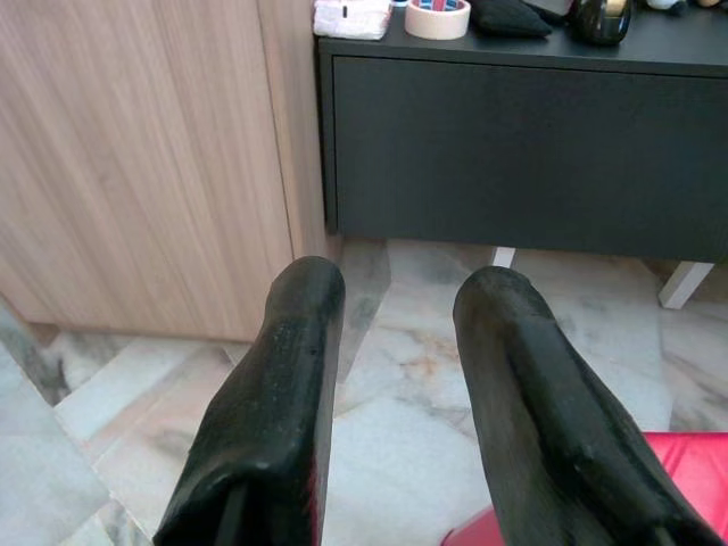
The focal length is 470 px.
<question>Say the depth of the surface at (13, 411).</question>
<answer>Approx. 857 mm</answer>
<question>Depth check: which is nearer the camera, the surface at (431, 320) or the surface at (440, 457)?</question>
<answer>The surface at (440, 457)</answer>
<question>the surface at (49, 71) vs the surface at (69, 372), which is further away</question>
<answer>The surface at (69, 372)</answer>
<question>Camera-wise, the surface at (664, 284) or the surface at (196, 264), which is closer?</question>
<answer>The surface at (196, 264)</answer>
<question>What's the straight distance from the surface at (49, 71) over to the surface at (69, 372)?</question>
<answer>Approx. 625 mm</answer>
